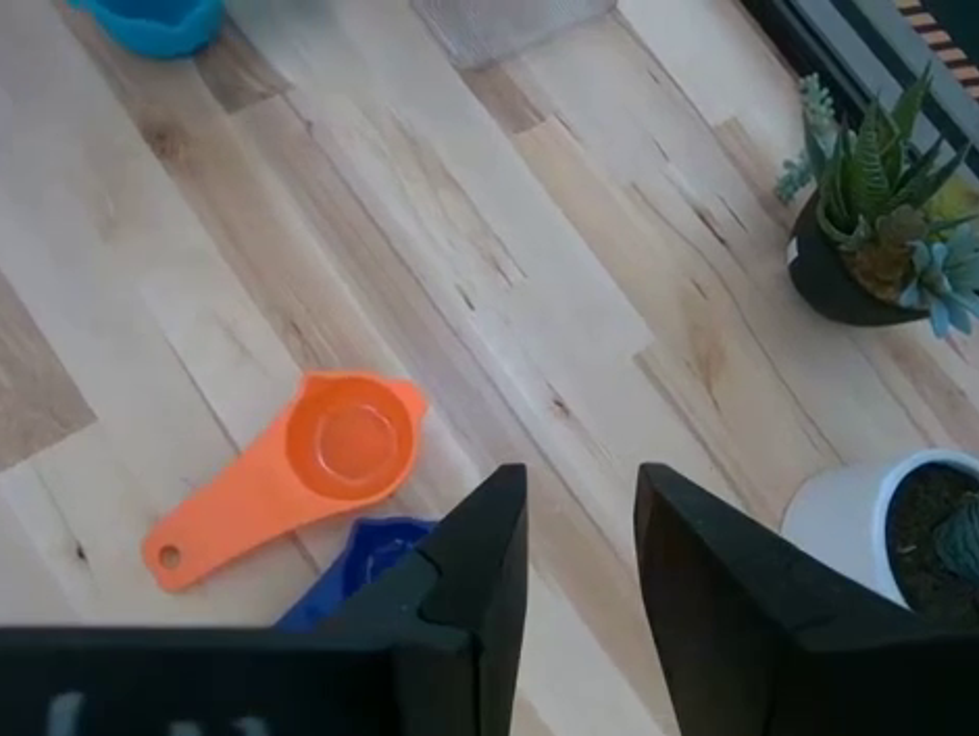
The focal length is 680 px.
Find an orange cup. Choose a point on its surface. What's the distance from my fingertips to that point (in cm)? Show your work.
Where the fingertips would meet: at (589, 495), depth: about 10.9 cm
Orange cup: at (330, 459), depth: about 30.9 cm
Ahead = object depth - fingertip depth = 30.9 - 10.9 = 20.0 cm
Right of the fingertips: about -9.9 cm
Down from the fingertips: about 1.8 cm
Distance = sqrt(ahead^2 + right^2 + down^2) = sqrt(20.0^2 + (-9.9)^2 + 1.8^2) = 22.4 cm
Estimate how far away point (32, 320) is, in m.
0.310
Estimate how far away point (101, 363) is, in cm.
31.2
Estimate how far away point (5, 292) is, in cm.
31.0
